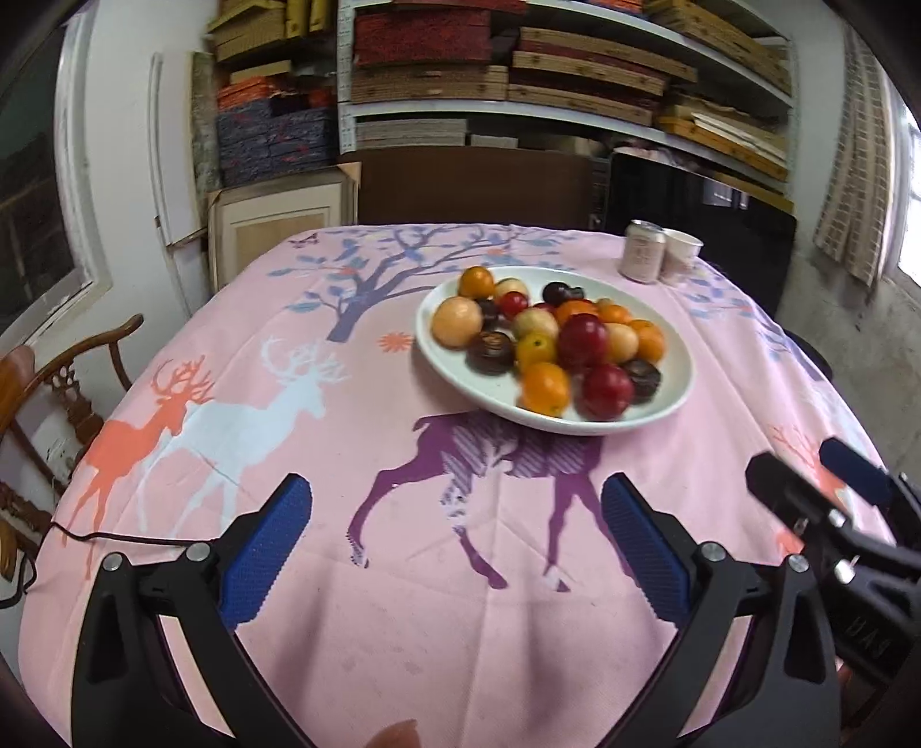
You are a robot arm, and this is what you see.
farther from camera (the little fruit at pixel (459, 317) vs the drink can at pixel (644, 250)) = The drink can.
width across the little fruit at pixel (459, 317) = 1.9 inches.
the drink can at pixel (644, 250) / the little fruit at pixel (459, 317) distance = 13.8 inches.
